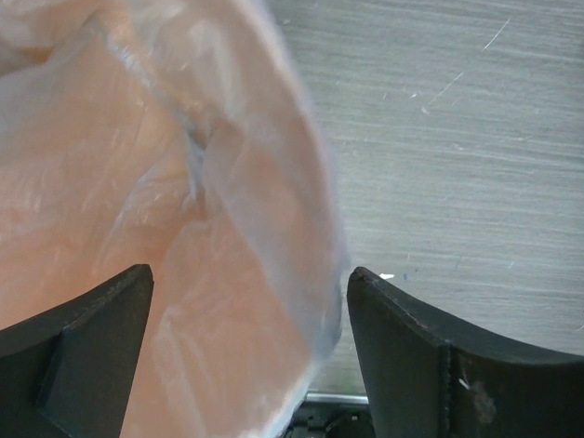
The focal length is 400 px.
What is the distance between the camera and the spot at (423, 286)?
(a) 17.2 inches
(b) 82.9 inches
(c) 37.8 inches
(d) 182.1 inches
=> a
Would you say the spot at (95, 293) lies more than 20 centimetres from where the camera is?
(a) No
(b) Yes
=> a
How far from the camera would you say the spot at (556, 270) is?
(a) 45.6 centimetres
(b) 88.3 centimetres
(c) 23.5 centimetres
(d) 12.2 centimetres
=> a
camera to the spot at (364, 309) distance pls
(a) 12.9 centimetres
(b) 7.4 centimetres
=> a
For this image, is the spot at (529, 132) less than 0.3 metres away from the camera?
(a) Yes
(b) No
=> b
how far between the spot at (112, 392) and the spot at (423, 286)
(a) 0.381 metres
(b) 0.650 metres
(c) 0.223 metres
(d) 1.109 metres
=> a
